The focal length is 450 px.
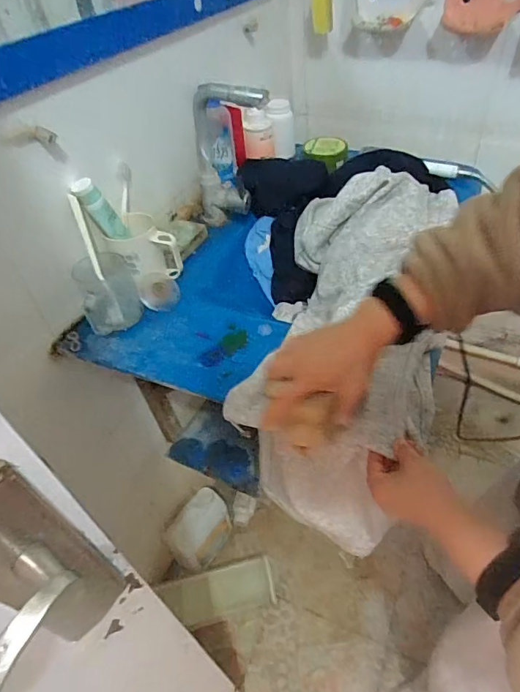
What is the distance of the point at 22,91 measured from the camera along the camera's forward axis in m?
0.530

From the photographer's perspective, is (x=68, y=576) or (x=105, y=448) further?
(x=105, y=448)

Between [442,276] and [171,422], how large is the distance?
718 mm

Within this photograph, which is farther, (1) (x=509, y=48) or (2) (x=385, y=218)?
(1) (x=509, y=48)

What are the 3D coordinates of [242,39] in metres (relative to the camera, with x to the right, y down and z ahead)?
(-0.030, -0.592, 0.866)

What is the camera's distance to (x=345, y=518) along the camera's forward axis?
2.091ft

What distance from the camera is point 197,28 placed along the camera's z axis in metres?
0.752

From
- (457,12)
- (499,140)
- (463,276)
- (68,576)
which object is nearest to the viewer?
(68,576)

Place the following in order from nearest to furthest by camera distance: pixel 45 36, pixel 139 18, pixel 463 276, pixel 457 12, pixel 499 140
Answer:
pixel 463 276 → pixel 45 36 → pixel 139 18 → pixel 457 12 → pixel 499 140

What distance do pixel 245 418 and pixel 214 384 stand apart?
3.48 inches

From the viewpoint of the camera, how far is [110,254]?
0.667 m

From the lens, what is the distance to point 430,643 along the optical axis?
102.0cm

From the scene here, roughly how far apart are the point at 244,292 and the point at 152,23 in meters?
0.429

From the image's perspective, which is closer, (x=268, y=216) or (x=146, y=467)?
(x=268, y=216)

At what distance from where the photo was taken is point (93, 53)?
594mm

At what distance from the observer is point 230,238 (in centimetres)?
85.9

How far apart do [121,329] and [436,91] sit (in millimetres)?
845

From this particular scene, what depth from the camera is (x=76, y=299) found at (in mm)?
654

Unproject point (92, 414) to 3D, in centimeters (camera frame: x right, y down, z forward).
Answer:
(-30.5, 12.6, 86.0)

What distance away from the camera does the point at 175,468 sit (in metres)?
1.046

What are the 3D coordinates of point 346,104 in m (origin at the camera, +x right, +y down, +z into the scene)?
(0.204, -0.565, 1.030)

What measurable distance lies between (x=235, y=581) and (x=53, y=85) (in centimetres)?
107.9

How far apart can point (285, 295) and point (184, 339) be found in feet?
0.869
